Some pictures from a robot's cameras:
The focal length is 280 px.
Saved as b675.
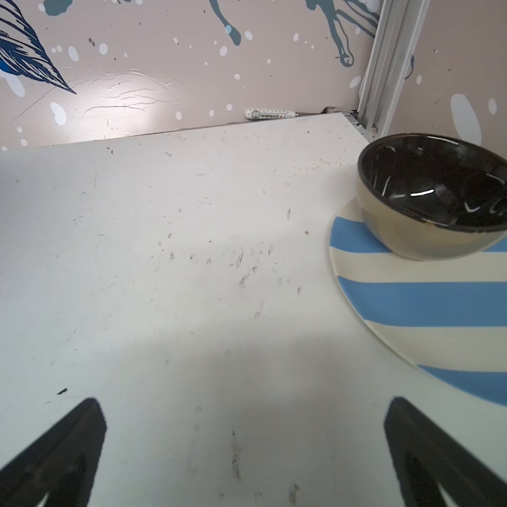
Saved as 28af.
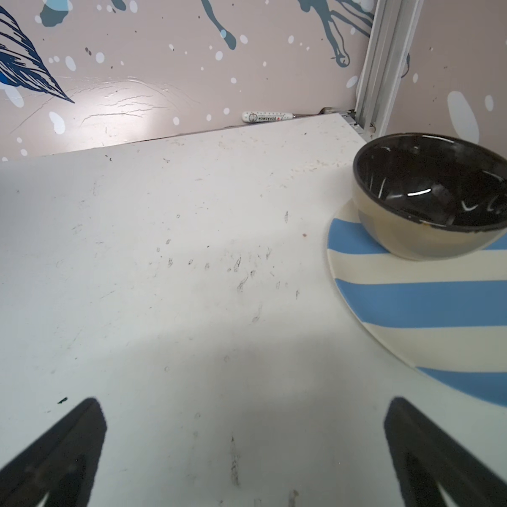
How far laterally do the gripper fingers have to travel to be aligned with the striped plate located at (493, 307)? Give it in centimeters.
right 17.5

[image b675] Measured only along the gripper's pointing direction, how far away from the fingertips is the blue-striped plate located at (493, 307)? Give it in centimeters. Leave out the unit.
10.3

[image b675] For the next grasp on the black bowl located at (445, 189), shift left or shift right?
right

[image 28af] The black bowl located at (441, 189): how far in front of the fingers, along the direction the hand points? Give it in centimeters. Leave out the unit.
16.7

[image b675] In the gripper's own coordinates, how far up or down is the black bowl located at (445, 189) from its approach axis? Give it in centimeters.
up 2.6

